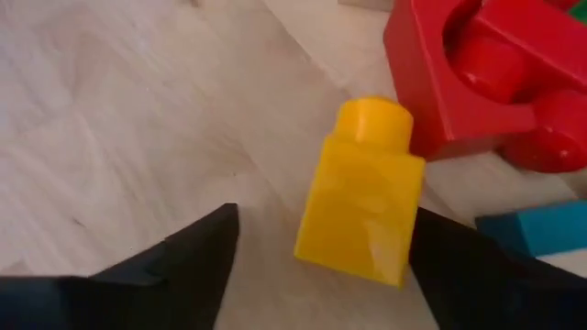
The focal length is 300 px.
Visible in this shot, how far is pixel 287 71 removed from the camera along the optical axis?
12.7 cm

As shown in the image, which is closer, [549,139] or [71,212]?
[549,139]

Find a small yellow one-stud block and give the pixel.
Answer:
(362, 206)

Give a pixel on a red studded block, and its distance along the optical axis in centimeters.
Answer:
(477, 83), 9.3 centimeters

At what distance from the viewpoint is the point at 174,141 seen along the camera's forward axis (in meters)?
0.121

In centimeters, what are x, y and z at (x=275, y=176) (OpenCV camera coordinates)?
(-0.8, 0.3, 11.7)

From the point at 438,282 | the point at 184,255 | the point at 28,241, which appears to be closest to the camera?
the point at 184,255

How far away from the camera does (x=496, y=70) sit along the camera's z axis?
0.092 m

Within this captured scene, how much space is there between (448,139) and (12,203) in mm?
162

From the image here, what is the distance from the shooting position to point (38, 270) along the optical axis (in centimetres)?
11.0

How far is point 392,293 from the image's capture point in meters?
0.107

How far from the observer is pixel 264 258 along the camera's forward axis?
110 millimetres

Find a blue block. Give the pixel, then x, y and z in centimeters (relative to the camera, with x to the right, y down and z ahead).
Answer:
(541, 230), at (7.5, 1.9, 9.0)

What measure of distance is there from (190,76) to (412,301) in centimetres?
12.5

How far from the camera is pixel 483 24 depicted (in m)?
0.094

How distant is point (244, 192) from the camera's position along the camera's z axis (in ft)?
0.380

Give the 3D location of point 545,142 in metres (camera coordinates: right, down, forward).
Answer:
(0.079, -0.008, 0.094)

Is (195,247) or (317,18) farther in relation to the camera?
(317,18)

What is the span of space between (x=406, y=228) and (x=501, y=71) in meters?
0.059

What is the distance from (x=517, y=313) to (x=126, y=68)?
0.514ft
